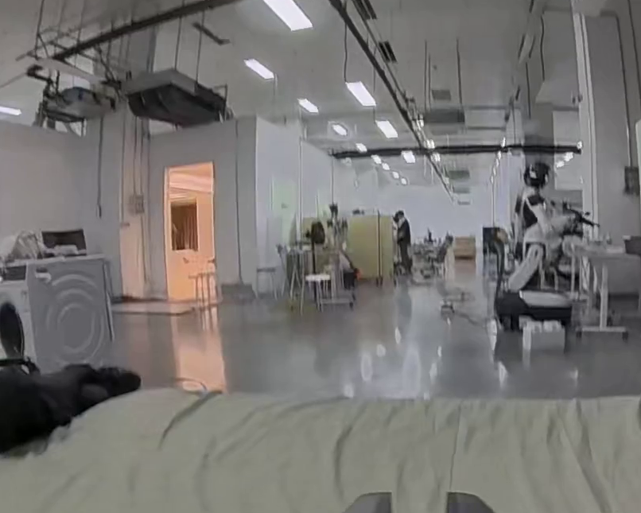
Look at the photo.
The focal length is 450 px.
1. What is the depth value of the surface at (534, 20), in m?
5.705 meters.
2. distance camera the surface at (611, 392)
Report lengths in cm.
210.2 centimeters.
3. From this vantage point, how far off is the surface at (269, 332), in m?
4.674 meters.
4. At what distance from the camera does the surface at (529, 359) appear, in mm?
2974 millimeters.
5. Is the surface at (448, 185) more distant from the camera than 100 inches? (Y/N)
Y.
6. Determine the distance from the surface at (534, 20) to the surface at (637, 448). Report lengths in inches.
272.1 inches.
